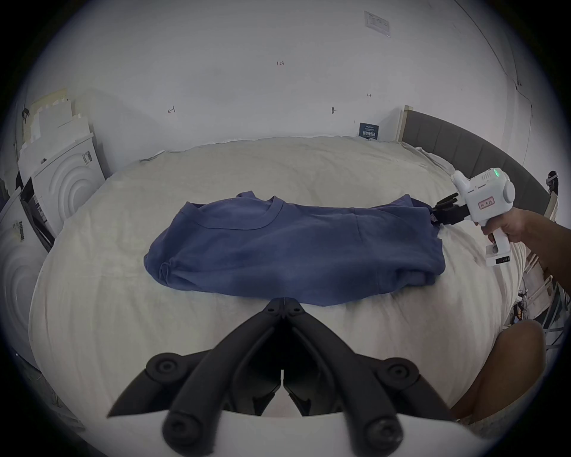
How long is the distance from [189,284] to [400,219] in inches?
13.59

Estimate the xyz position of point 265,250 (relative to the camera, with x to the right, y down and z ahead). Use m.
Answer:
(-0.026, 0.027, 0.212)

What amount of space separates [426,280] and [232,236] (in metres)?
0.294

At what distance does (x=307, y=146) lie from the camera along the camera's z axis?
2.178 feet

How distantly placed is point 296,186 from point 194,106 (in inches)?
33.32

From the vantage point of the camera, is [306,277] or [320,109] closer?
[306,277]

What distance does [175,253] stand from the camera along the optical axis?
190 mm

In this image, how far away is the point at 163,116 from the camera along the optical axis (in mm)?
660

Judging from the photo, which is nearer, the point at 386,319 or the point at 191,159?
the point at 386,319

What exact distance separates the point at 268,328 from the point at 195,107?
3.526 feet

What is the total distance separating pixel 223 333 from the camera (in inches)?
6.21

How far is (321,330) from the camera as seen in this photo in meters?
0.072

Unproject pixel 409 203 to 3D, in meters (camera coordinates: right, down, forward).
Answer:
(0.296, -0.062, 0.330)

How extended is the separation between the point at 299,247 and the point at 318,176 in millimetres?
277

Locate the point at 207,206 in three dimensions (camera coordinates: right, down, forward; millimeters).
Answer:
(-117, -34, 233)

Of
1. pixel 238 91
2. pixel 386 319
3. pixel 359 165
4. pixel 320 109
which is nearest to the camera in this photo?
pixel 386 319

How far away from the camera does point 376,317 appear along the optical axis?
171 millimetres

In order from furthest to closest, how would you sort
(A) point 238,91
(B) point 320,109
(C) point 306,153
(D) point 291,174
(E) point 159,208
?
(B) point 320,109 > (A) point 238,91 > (C) point 306,153 > (D) point 291,174 > (E) point 159,208

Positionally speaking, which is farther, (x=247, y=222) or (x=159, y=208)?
(x=159, y=208)

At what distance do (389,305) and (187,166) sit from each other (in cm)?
68.1

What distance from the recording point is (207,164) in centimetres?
52.3

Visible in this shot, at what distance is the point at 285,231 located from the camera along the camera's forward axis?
232mm

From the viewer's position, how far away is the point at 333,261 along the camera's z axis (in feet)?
0.650
